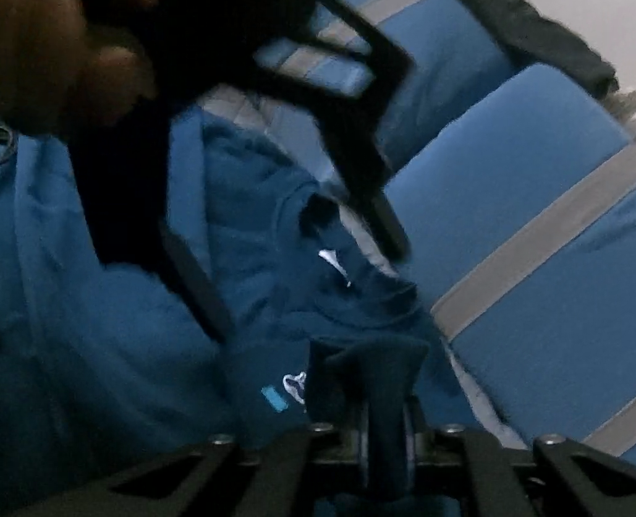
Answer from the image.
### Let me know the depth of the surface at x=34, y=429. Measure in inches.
7.3 inches or so.

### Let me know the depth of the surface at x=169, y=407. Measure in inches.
9.0 inches or so.

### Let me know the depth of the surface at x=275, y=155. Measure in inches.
19.5 inches or so.

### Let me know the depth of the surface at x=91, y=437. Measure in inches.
7.7 inches or so.

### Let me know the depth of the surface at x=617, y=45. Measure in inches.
25.3 inches or so.

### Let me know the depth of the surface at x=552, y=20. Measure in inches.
22.8 inches or so.

